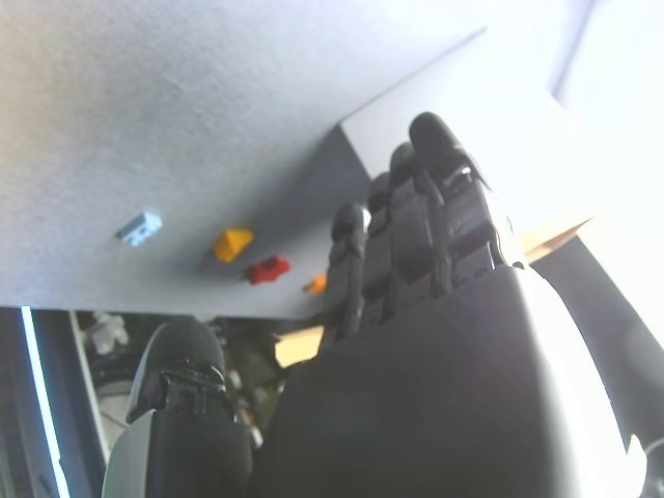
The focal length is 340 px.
What's the distance from my viewpoint to the spot at pixel 18,270? Round it. -> It's 27 centimeters away.
What's the distance from my viewpoint to the spot at pixel 68,448? Round it. -> It's 48 centimeters away.
What's the distance from my viewpoint to the spot at pixel 103,287? Round it. -> It's 36 centimeters away.
What's the distance from my viewpoint to the spot at pixel 366,102? Round it. -> It's 28 centimeters away.
